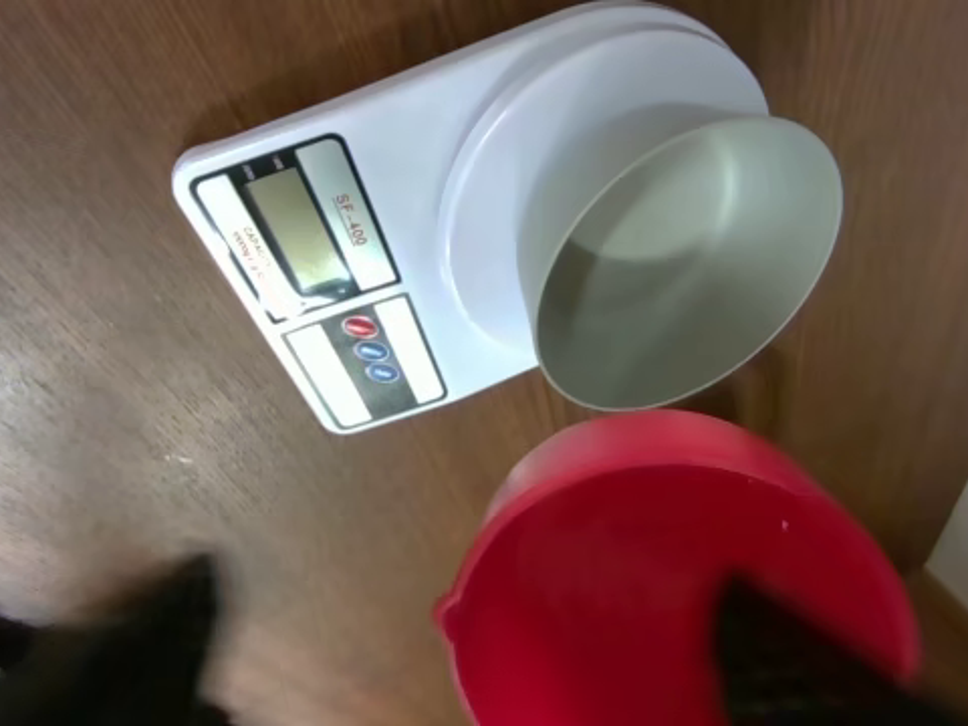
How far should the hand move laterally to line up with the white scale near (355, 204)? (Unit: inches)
1.7 inches to the left
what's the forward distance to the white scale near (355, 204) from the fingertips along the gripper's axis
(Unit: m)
0.169 metres
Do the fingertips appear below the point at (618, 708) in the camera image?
no
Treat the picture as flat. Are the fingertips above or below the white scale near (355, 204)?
below
